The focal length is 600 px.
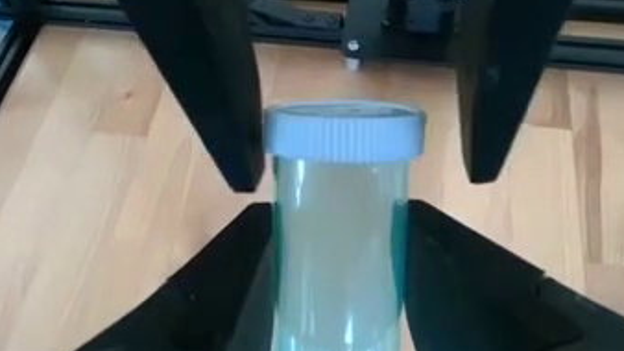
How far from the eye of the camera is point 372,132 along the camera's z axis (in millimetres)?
90

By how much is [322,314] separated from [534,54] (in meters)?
0.051

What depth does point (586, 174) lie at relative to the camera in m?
0.446

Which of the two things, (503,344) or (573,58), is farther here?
(573,58)

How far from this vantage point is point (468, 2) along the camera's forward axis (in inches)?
3.28

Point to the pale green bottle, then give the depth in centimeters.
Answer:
[342,261], 9.6 centimeters

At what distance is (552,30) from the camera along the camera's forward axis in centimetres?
8.0

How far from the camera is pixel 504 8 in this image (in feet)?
0.254

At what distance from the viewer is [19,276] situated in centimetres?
43.2

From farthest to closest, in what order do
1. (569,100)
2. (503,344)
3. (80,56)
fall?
1. (80,56)
2. (569,100)
3. (503,344)

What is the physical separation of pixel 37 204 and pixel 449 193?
0.317 meters

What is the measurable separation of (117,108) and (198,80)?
1.460 feet

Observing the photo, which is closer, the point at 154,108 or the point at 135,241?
the point at 135,241

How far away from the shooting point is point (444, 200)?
0.443 m

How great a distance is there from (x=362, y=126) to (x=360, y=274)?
0.95 inches

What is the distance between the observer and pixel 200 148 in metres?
0.476

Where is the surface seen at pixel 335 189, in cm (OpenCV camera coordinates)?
(0.3, 0.2, 9.2)

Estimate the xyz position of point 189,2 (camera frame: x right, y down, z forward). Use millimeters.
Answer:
(-16, -23, 78)
